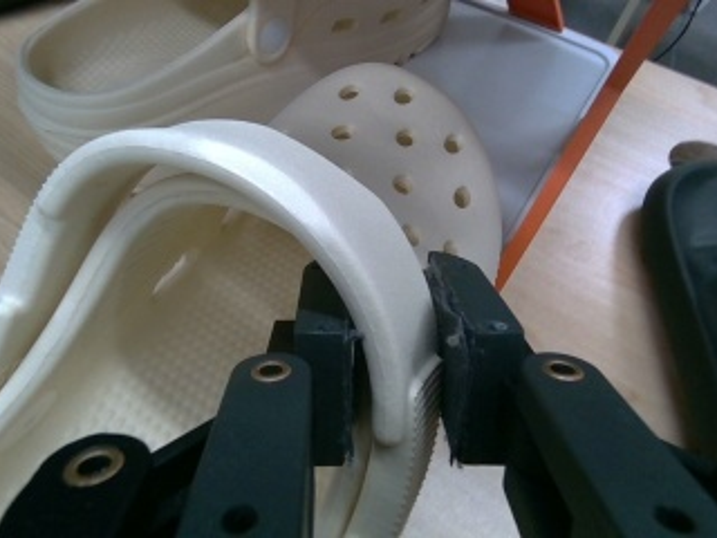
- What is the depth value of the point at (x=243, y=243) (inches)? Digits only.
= 6.3
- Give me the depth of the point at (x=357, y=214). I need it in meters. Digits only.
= 0.088
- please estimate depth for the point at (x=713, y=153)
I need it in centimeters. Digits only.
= 29.2
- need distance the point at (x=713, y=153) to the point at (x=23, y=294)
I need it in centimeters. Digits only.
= 34.9
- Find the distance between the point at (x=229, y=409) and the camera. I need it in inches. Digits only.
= 2.5
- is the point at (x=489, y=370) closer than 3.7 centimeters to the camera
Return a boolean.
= False
